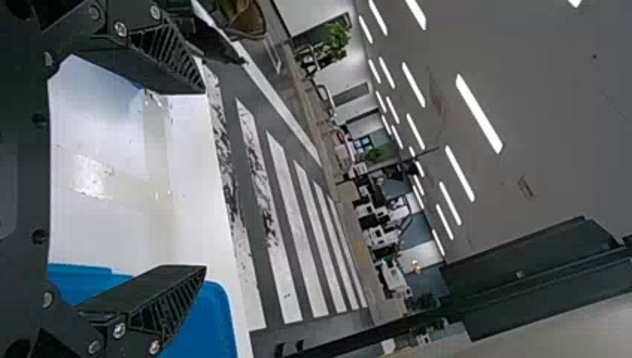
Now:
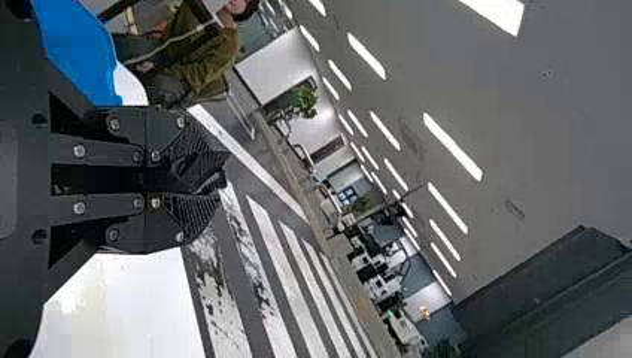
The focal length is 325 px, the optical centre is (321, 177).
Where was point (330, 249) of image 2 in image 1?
[337, 194]
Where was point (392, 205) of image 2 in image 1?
[406, 161]
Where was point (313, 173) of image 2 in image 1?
[333, 117]
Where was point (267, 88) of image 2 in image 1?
[300, 20]
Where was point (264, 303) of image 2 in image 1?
[271, 234]
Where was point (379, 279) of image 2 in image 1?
[379, 229]
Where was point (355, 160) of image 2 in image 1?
[377, 109]
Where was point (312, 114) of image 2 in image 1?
[341, 55]
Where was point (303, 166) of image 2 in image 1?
[324, 107]
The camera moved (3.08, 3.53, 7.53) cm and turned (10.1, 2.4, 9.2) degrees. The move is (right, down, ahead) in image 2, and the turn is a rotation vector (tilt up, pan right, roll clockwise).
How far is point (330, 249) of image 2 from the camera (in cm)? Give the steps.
Same point in image 1: (337, 194)
Lens distortion: small
Without the rotation = (337, 194) rotated by (-10.1, -2.4, -9.2) degrees = (331, 251)
Shift in y = 251 − 249 = 2 px, too small to triangulate
Depth ≈ 709.7 cm
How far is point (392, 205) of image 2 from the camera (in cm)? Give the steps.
Same point in image 1: (406, 161)
Lens distortion: small
Without the rotation = (406, 161) rotated by (-10.1, -2.4, -9.2) degrees = (393, 206)
Shift in x = 393 − 392 = 1 px, too small to triangulate
Depth ≈ 700.0 cm
